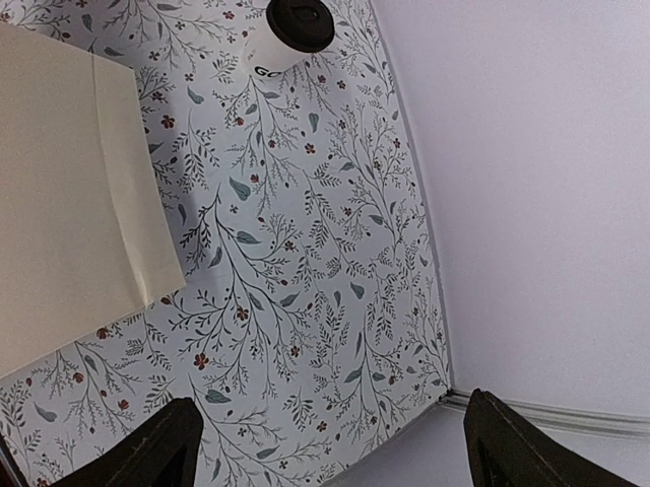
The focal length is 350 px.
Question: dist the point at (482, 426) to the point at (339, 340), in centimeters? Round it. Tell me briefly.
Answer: The distance is about 41 centimeters.

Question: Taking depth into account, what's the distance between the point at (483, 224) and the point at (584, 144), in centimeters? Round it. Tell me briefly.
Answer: I'd say 23 centimeters.

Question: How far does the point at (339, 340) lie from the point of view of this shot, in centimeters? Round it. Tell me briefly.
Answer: Somewhere near 48 centimeters.

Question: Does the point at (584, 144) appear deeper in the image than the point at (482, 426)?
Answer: yes

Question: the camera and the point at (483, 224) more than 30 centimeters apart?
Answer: yes

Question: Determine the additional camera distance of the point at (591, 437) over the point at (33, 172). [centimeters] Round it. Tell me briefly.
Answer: I'd say 25 centimeters.

